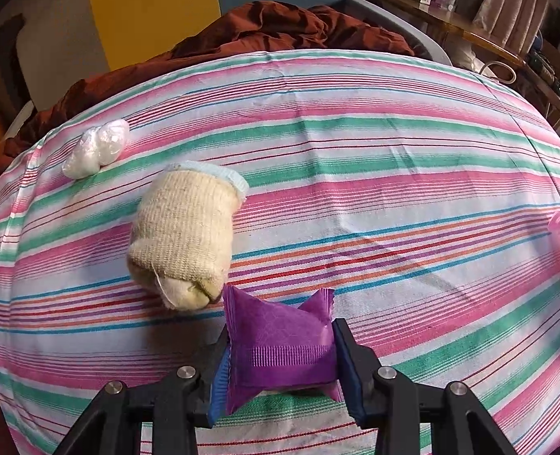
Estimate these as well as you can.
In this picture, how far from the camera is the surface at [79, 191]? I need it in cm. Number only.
17.0
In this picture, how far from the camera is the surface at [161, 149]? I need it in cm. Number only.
18.2
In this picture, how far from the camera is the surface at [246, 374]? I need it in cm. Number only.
8.2
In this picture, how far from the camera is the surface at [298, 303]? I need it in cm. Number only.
12.6
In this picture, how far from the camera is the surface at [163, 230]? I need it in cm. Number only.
10.2
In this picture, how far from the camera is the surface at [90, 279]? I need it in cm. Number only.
13.4
